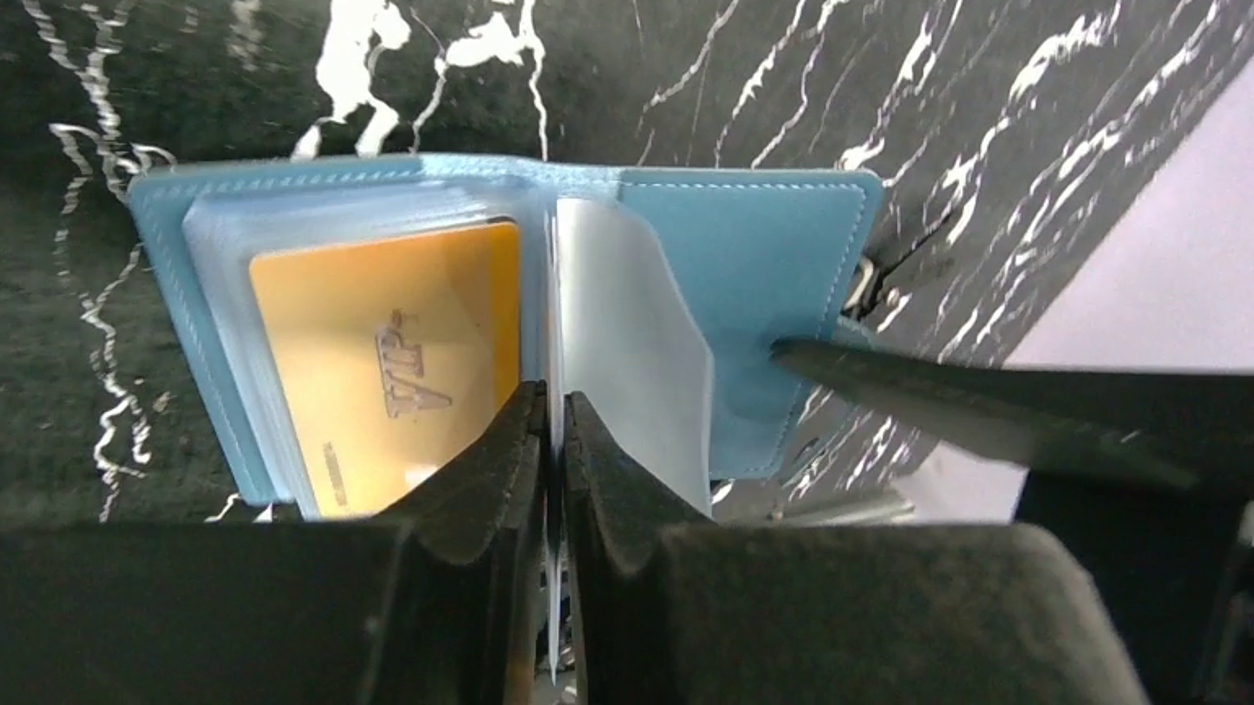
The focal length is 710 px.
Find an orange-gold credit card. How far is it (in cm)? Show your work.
Position in the image: (390, 313)
Endpoints: (284, 389), (518, 355)
Size in pixels = √((518 − 284)² + (389 − 355)²) = 236 px
Physical size ≈ 5.3 cm
Distance = focal length × physical size / size in pixels = 710 × 5.3 / 236 = 15.9 cm
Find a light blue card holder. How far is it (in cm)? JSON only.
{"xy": [759, 228], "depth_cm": 15.5}
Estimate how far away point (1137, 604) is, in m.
0.14
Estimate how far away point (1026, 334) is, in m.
0.51
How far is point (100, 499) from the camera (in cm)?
17.7
